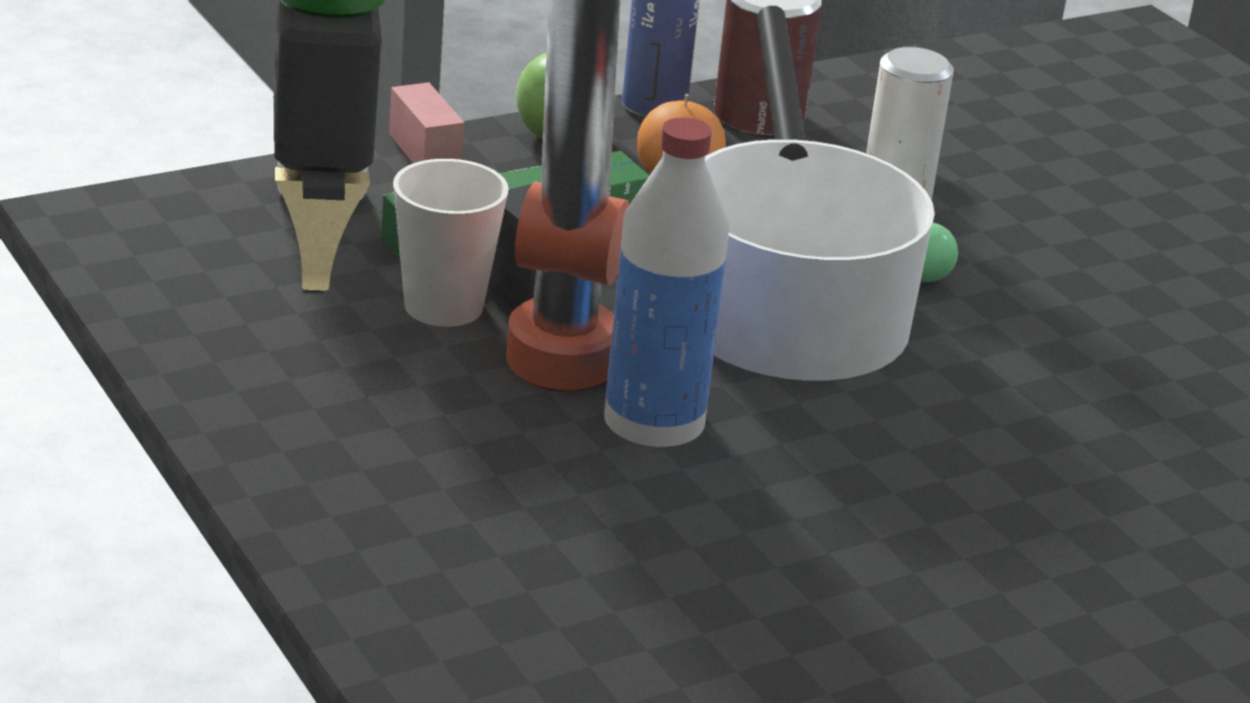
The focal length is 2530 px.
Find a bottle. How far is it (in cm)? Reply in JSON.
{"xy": [668, 296], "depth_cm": 155.6}
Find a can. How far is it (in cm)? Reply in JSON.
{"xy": [911, 112], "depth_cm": 182.2}
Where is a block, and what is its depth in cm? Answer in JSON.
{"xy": [425, 124], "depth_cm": 188.1}
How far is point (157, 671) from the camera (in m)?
2.588
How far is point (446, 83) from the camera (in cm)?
380.8
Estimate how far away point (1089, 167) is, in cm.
200.8
